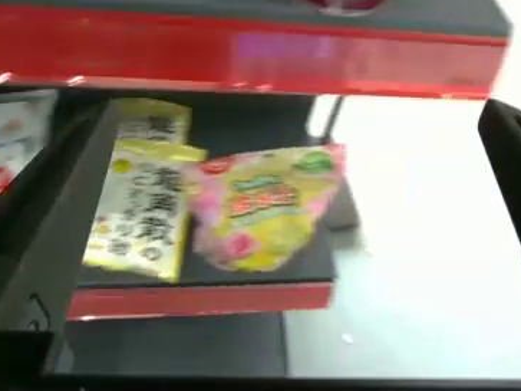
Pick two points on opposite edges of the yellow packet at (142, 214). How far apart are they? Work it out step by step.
Actual span ≈ 17.9 cm
Opposite edges: (130, 270), (158, 143)
Apparent span = √((158 − 130)² + (270 − 143)²) = 130 px
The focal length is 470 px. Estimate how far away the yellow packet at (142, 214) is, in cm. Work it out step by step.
Depth = focal length × actual span ÷ apparent span = 470 × 17.9 ÷ 130 = 64.7 cm
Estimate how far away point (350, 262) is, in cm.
123.6
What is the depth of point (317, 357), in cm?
110.0
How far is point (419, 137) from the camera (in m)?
1.504
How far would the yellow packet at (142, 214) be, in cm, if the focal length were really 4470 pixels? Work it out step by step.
Depth = focal length × actual span ÷ apparent span = 4470 × 17.9 ÷ 130 = 615.5 cm
